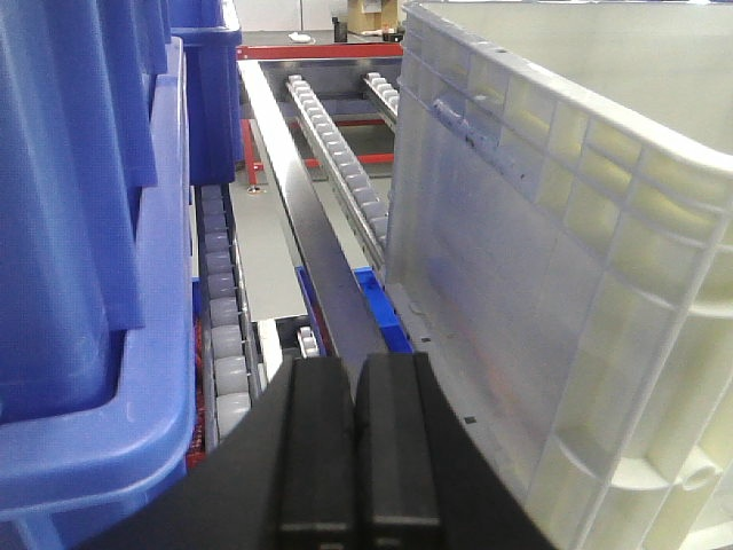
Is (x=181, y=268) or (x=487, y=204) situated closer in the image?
(x=181, y=268)

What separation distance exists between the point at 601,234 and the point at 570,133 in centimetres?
3.8

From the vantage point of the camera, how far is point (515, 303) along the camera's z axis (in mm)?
265

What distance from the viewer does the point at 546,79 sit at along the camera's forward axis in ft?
0.723

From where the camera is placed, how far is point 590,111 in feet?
0.632

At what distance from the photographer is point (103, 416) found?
0.415 ft

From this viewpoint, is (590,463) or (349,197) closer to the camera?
(590,463)

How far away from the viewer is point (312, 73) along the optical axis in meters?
0.922

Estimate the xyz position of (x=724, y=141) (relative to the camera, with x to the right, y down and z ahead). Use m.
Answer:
(0.336, -0.098, 0.515)

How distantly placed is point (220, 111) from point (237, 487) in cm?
56.5

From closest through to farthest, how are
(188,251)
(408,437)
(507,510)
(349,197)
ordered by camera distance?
(507,510)
(408,437)
(188,251)
(349,197)

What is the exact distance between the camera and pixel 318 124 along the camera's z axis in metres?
0.723

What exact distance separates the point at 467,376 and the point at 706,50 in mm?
291

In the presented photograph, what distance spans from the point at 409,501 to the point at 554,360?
0.174m

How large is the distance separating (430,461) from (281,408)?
1.06 inches

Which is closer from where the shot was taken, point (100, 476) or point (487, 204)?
point (100, 476)

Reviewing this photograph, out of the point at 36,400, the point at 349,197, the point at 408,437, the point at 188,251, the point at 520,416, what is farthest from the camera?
the point at 349,197

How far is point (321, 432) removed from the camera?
0.315 feet

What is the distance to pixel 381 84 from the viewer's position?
948 mm

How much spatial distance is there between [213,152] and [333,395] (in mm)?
547

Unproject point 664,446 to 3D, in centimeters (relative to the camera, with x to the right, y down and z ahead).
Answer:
(11.4, 7.2, 20.8)

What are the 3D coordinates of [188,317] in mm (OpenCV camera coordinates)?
(-48, 20, 164)

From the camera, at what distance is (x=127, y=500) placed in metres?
0.154
